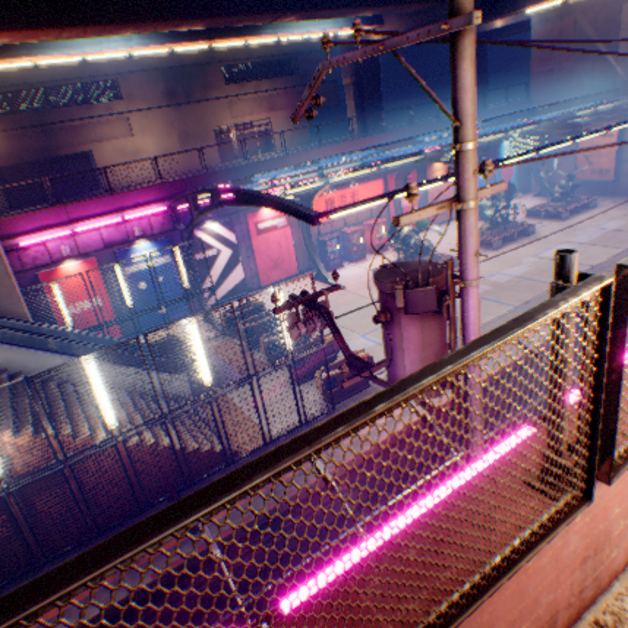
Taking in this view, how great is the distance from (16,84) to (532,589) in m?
44.6

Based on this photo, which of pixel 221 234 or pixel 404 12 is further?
pixel 404 12

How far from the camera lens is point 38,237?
67.0 ft

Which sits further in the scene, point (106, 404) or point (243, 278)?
point (243, 278)

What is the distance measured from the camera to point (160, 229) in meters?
23.5

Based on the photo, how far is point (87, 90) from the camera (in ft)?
127

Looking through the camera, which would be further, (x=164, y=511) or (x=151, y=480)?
(x=151, y=480)

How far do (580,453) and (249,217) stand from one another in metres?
25.0

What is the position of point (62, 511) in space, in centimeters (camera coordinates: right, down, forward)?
(-617, 483, 1124)

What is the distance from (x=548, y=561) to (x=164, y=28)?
2560 cm

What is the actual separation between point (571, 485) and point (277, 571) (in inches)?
442

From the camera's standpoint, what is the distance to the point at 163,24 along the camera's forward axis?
68.4 feet

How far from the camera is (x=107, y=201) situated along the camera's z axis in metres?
21.8

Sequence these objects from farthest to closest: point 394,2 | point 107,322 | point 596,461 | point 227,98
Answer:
1. point 227,98
2. point 394,2
3. point 107,322
4. point 596,461

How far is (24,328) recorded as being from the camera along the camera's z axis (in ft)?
55.7

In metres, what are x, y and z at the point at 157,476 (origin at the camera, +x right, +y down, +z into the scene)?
(-4.34, 4.48, 12.76)

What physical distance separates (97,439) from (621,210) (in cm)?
3363

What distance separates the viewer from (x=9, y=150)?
35.9 meters

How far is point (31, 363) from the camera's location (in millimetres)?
13877

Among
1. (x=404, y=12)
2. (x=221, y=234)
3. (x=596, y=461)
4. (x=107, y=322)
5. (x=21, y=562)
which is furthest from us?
(x=404, y=12)

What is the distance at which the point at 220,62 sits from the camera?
43101 millimetres

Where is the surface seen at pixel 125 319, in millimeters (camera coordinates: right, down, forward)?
(-8060, 249, 19633)

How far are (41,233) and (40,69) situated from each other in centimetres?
2347
